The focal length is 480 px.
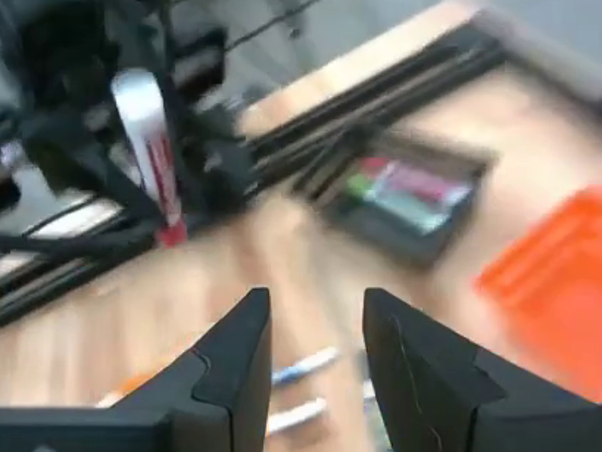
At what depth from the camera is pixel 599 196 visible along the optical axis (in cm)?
34.1

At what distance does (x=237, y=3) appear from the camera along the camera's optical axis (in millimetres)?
3057

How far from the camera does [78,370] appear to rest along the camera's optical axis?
1.594 ft

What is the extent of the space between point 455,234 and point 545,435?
1.236 ft

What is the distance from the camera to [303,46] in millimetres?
2490

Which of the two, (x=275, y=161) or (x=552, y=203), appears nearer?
(x=552, y=203)

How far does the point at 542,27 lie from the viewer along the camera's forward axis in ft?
6.207

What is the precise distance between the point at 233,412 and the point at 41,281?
60.7 centimetres

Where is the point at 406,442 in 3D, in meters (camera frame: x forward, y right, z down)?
(0.082, 0.018, 0.037)

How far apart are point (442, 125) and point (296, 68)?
6.520ft

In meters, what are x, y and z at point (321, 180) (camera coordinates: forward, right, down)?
(0.480, 0.020, -0.046)

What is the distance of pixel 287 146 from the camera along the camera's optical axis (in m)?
0.575

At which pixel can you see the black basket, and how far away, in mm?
(409, 200), 443 mm

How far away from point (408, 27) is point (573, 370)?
498mm

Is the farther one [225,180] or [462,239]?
[225,180]

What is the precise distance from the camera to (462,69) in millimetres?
537

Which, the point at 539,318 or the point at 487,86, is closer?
the point at 539,318

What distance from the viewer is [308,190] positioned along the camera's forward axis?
18.54 inches
